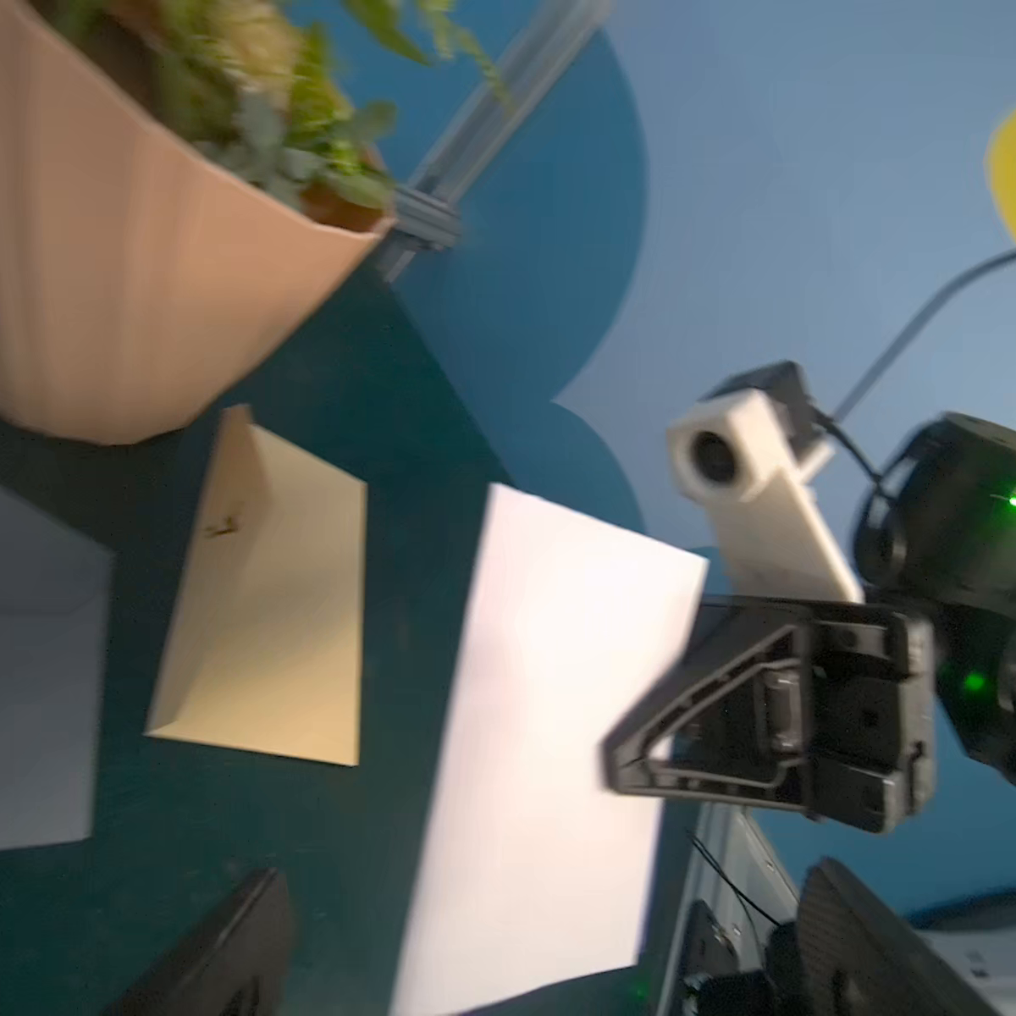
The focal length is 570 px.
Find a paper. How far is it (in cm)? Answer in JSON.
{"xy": [265, 637], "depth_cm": 30.9}
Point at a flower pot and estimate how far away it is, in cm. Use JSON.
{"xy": [85, 280], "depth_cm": 21.8}
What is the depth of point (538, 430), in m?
0.685
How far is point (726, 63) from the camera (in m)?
0.532
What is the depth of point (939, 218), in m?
0.498
